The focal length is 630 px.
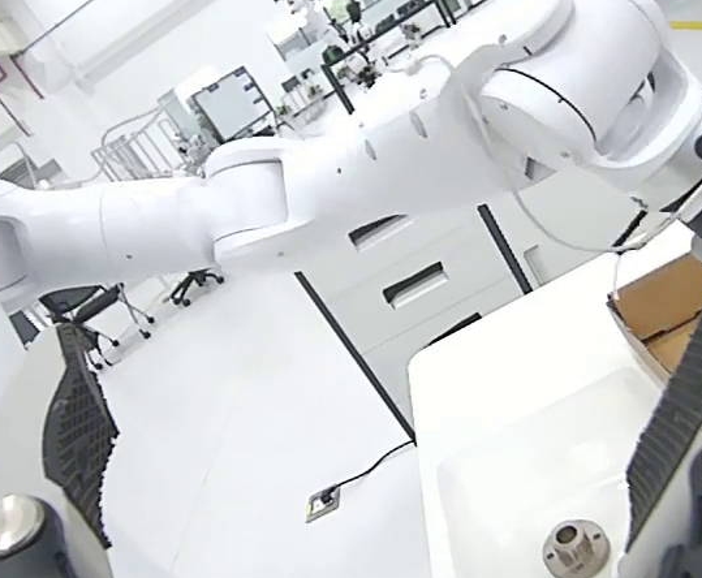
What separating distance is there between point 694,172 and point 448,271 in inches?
31.67

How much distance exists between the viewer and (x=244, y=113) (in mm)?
6180

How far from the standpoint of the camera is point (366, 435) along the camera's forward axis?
2153mm

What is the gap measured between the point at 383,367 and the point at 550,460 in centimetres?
64.0

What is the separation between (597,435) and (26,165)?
7102 millimetres

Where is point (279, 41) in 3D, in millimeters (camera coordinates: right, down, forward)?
(-740, -2376, 6137)

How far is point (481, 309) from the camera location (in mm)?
1176

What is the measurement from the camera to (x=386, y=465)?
194.0 centimetres

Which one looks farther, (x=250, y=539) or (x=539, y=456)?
(x=250, y=539)

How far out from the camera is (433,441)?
29.71 inches

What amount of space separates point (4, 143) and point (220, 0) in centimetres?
255.0

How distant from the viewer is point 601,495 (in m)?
0.542

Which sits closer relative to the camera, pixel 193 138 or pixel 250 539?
pixel 250 539

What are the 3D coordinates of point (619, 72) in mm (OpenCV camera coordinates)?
(146, -121, 337)

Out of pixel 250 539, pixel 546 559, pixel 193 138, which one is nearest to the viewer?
pixel 546 559

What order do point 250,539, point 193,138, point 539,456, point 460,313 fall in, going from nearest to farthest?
point 539,456 < point 460,313 < point 250,539 < point 193,138

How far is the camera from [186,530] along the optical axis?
94.14 inches

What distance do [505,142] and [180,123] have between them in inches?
249.47

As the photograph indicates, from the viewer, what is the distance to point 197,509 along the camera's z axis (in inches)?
97.37

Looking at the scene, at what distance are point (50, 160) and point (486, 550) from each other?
280.47 inches

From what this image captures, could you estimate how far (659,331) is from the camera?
2.187 ft

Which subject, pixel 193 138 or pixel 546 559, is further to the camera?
pixel 193 138

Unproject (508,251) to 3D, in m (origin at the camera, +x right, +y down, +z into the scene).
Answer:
(0.270, -0.064, 1.112)
